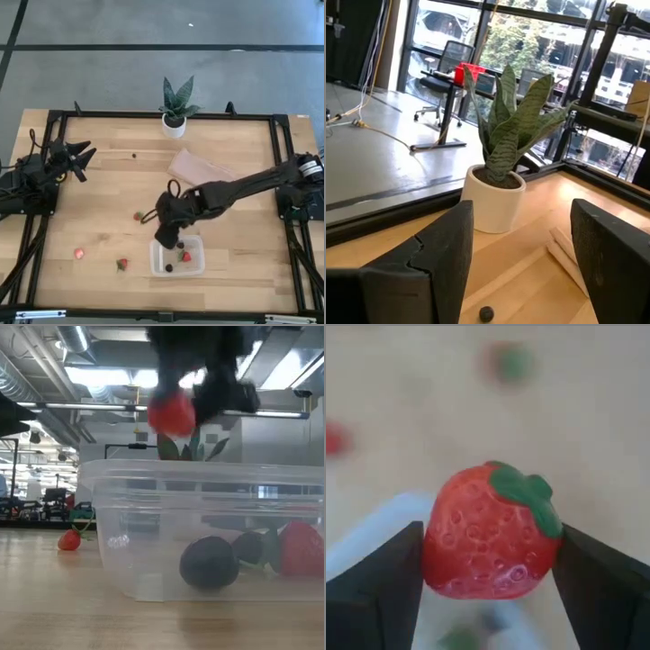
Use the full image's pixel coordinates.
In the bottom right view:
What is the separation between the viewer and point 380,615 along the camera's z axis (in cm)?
6.0

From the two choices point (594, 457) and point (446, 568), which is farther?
point (594, 457)

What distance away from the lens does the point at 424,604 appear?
229 millimetres

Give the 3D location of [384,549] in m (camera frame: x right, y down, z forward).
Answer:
(-0.028, 0.017, 0.078)

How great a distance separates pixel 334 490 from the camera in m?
0.247

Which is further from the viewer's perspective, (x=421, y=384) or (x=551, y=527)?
(x=421, y=384)

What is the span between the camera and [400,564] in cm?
7.2

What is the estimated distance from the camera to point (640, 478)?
0.193m

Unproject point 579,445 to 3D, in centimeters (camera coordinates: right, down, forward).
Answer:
(6.1, -2.9, 20.1)

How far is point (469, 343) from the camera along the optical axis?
218 millimetres

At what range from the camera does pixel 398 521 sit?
23.3cm

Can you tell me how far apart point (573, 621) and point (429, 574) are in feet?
0.148

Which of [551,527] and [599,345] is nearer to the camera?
[551,527]

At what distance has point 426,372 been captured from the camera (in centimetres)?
22.6

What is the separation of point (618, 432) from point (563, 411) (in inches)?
1.50

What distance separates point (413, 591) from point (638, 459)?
16.8cm

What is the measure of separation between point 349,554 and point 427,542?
0.190 metres
